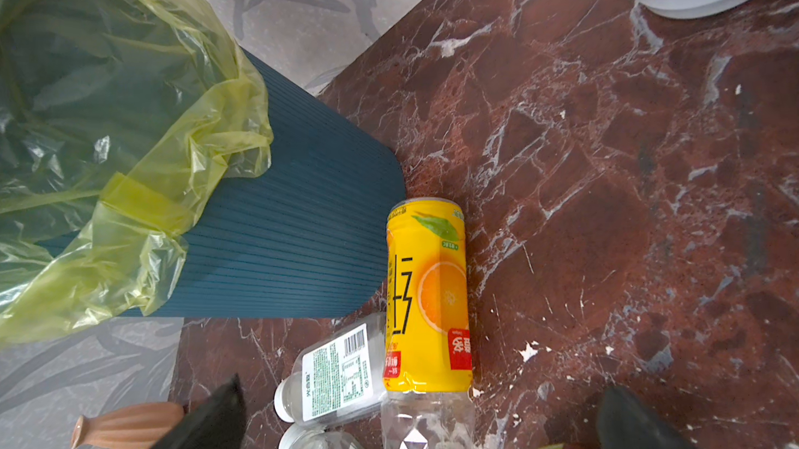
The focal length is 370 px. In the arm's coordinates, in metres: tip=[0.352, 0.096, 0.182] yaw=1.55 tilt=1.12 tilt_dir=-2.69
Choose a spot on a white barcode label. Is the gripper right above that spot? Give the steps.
White barcode label: pixel (337, 370)
Going straight down, the gripper lands at: (621, 393)
Error right in the picture ≈ -0.209 m
Error up in the picture ≈ 0.017 m
Picture right, in the arm's axes = (cos(yaw), sin(yaw)) = (cos(1.55), sin(1.55)) = (0.021, 1.000)
Picture up, in the arm's axes = (-sin(yaw), cos(yaw)) = (-1.000, 0.021)
Move = error right × picture right + error up × picture up = -0.209 × (0.021, 1.000) + 0.017 × (-1.000, 0.021) = (-0.021, -0.209) m
Target = tip + move = (0.352, 0.096) + (-0.021, -0.209) = (0.331, -0.113) m
Distance to move = √((-0.021)² + (-0.209)²) = 0.210 m
Lined up (within 0.02 m)? 0.210 ≥ 0.02, so no
